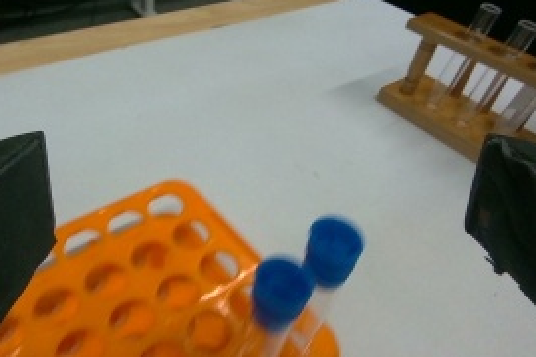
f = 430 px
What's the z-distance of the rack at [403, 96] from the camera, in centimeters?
40.0
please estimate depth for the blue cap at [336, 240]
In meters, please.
0.128
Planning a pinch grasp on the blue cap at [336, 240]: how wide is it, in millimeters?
15
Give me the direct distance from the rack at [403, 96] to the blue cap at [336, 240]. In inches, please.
12.3
